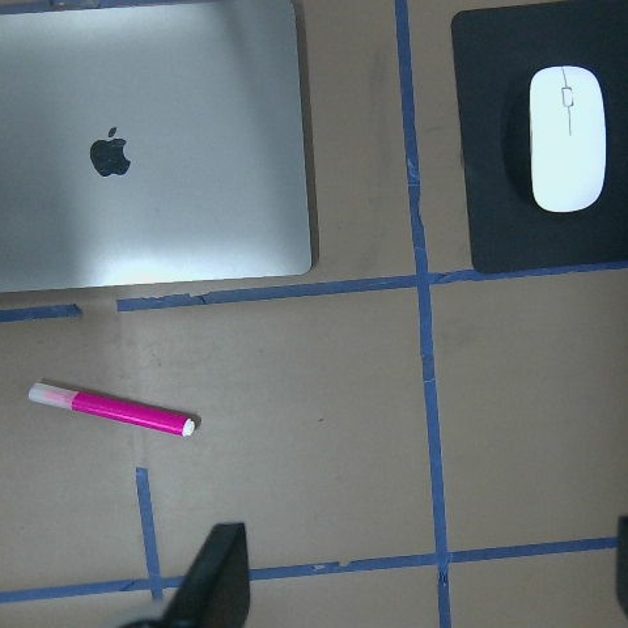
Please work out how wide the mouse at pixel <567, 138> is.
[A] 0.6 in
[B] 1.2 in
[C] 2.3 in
[C]
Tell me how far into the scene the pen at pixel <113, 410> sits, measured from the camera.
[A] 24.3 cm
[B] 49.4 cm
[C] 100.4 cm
[B]
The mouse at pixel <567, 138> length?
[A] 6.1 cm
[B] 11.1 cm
[B]
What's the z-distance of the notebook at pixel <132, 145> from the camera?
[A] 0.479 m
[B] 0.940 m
[A]
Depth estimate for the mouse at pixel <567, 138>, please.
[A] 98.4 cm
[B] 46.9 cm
[B]
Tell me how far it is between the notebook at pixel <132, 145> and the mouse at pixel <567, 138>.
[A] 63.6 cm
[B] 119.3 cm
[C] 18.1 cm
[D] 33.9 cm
[D]
